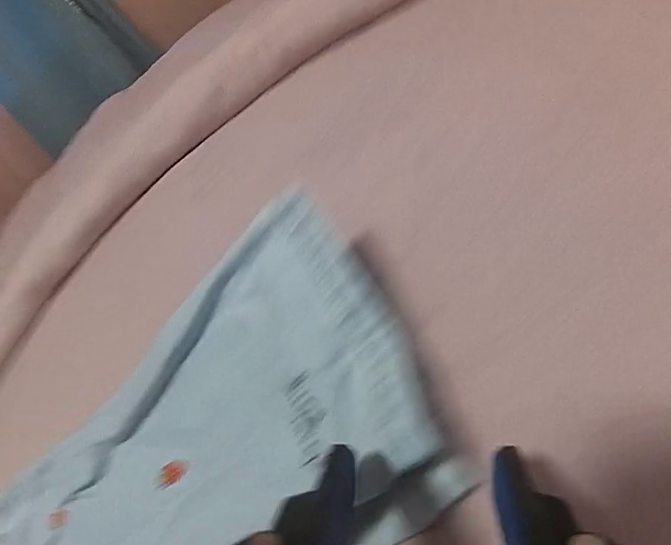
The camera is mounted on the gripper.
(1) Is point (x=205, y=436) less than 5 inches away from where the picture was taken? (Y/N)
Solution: N
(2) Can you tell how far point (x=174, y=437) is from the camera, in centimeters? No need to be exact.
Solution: It's 22 centimeters away.
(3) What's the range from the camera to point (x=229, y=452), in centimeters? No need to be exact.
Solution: The depth is 19 centimeters.
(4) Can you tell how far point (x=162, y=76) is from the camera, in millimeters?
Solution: Approximately 832 millimeters.
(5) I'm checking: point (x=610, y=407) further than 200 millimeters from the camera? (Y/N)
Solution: N
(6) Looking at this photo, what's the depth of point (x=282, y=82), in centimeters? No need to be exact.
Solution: The camera is 53 centimeters from point (x=282, y=82).
